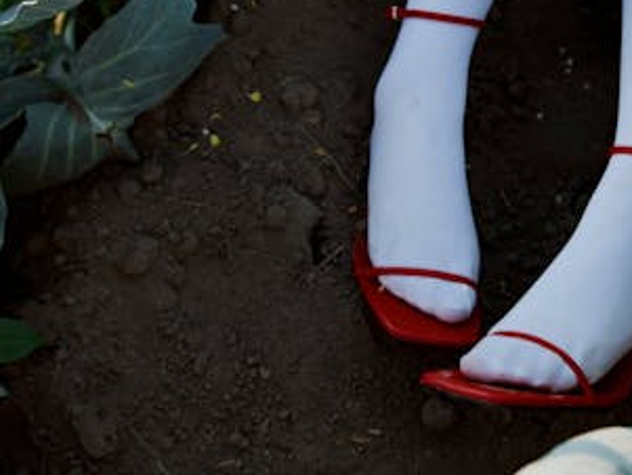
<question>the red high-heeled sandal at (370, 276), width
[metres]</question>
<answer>0.093 m</answer>
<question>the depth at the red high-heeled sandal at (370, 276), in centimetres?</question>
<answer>182.9 cm</answer>
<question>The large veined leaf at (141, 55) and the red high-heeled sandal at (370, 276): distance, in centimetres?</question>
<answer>23.9 cm</answer>
